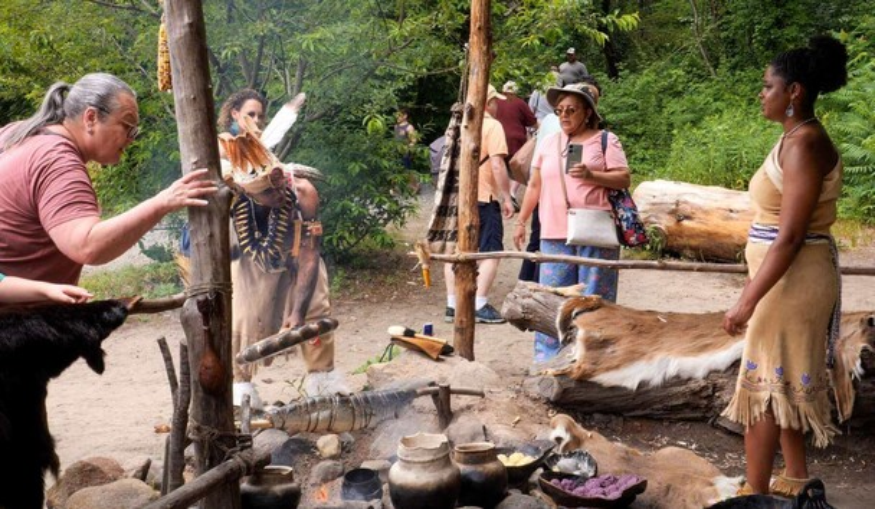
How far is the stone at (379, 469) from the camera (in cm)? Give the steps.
Edges: (361, 463), (387, 481)
Real size ≈ 16.2 cm
Apparent size = √((387 - 361)² + (481 - 463)²) = 32 px
Focal length ≈ 960 px
Depth = focal length · real size / apparent size = 960 · 16.2 / 32 = 486.0 cm
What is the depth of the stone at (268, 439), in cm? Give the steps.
Edges: (253, 436), (286, 441)
Real size ≈ 18.1 cm
Apparent size = √((286 - 253)² + (441 - 436)²) = 33 px
Depth = focal length · real size / apparent size = 960 · 18.1 / 33 = 526.5 cm
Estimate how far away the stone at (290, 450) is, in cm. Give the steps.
Edges: (271, 464), (307, 438)
Real size ≈ 23.8 cm
Apparent size = √((307 - 271)² + (464 - 438)²) = 44 px
Depth = focal length · real size / apparent size = 960 · 23.8 / 44 = 519.3 cm
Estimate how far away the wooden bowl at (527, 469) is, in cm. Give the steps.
Edges: (496, 446), (554, 446)
Real size ≈ 29.0 cm
Apparent size = 554 - 496 = 58 px
Depth = focal length · real size / apparent size = 960 · 29.0 / 58 = 480.0 cm
